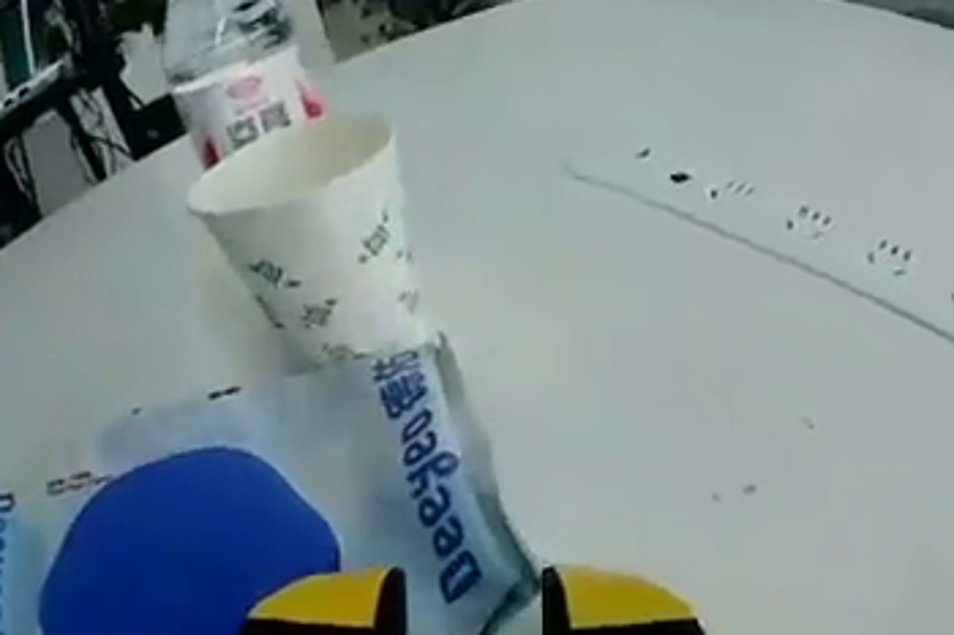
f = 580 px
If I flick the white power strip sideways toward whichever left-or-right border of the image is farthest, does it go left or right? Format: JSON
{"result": "left"}

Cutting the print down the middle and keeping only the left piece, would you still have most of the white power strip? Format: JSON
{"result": "no"}

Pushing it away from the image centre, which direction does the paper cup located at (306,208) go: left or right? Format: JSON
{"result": "left"}

